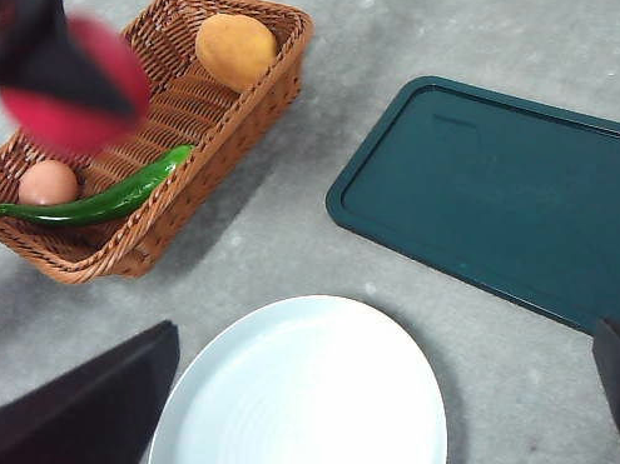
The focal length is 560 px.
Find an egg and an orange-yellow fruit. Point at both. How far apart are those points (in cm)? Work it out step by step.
Egg: at (48, 181), depth: about 47.1 cm
Orange-yellow fruit: at (236, 49), depth: about 48.4 cm
Gap across the image: about 19.0 cm
Depth gap = 48.4 - 47.1 = 1.3 cm
Total distance = sqrt(gap across the image^2 + depth gap^2) = sqrt(19.0^2 + 1.3^2) = 19.0 cm
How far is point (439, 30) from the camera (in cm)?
53.6
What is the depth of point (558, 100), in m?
0.456
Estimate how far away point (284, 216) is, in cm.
45.4
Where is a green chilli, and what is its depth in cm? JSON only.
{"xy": [100, 199], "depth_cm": 45.9}
